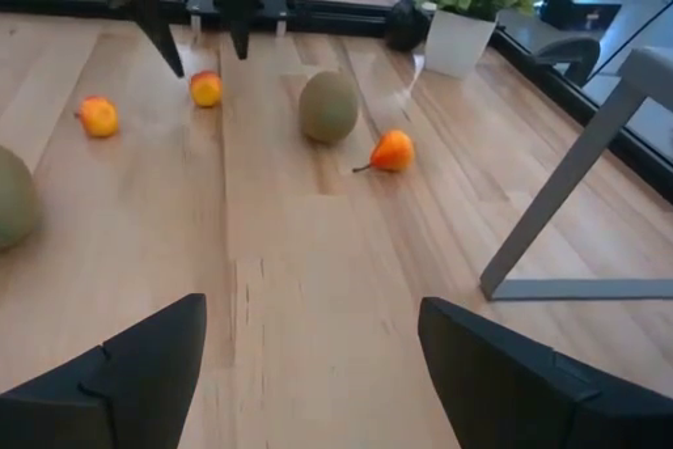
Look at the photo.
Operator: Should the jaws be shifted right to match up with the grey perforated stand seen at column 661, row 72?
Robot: Yes
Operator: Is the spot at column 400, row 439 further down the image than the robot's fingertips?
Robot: Yes.
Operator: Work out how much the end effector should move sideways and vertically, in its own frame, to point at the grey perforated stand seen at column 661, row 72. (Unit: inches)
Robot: Shift 5.1in right and 2.3in up.
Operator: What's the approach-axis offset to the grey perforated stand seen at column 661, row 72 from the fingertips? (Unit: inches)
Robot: Looks like 2.9in.
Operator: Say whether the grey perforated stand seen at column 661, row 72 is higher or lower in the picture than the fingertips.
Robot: The grey perforated stand seen at column 661, row 72 is higher in the picture.
